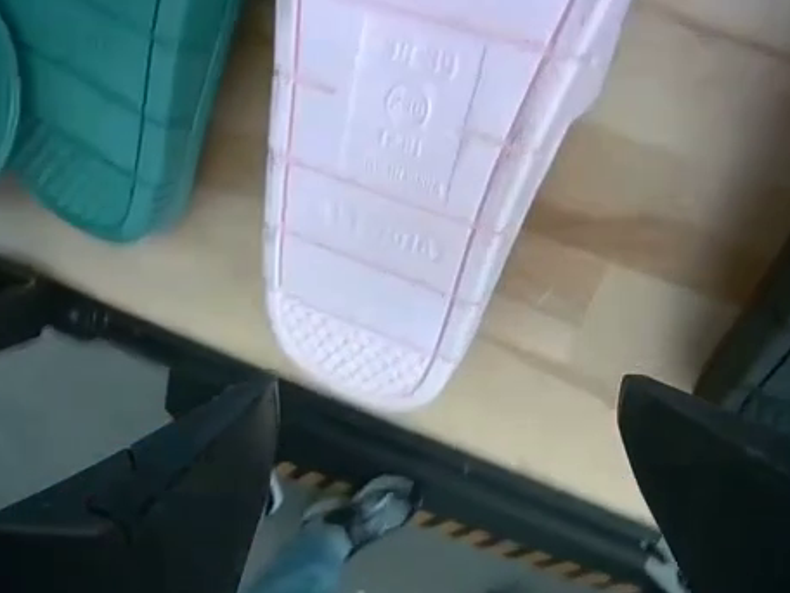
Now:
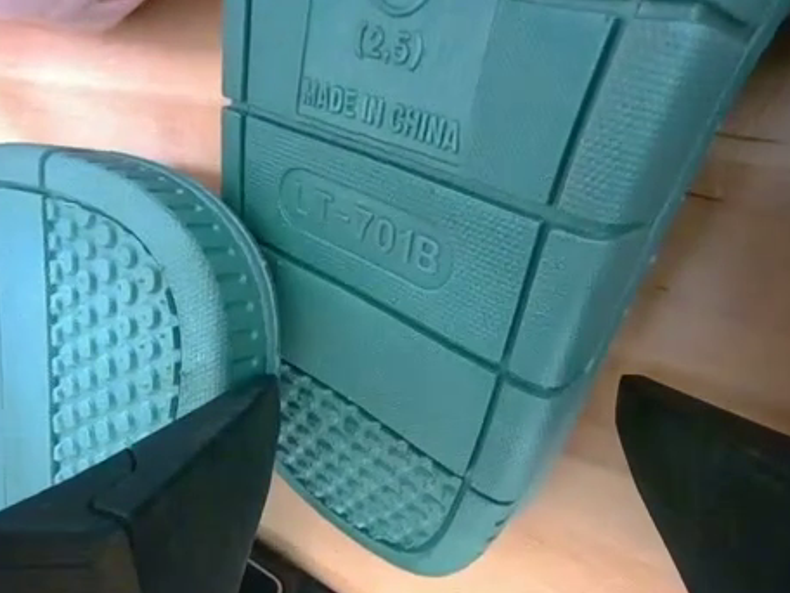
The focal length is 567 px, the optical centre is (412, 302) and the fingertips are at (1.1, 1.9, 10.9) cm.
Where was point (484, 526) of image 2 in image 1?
[146, 202]
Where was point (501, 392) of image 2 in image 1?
[144, 126]
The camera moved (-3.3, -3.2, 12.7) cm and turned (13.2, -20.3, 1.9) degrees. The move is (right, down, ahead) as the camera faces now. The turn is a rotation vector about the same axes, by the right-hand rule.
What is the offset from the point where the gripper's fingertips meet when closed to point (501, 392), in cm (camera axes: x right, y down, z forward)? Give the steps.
Match in image 1: (144, 126)
Lens distortion: small
Without the rotation = (144, 126) rotated by (-13.2, 20.3, -1.9) degrees = (366, 277)
Shift in x = 366 − 501 = -135 px
Pixels from centre = 366 − 412 = -46 px
Depth = (focal length × move right − pixels from centre × move ahead) ÷ shift = (567 × (-3.3) − (-46) × 12.7) ÷ (-135) = (-1871.1 − (-584.2)) ÷ (-135) = -1286.9 ÷ (-135) = 9.5 cm
Right of the camera = (x − centre x) × depth ÷ focal length = (501 − 412) × 9.5 ÷ 567 = 1.5 cm
Down from the camera = (y − centre y) × depth ÷ focal length = (392 − 302) × 9.5 ÷ 567 = 1.5 cm
From the fingertips = (right, down, depth) − fingertips = (1.5, 1.5, 9.5) − (1.1, 1.9, 10.9) = (0.4, -0.4, -1.4) cm
Between the fingers? yes
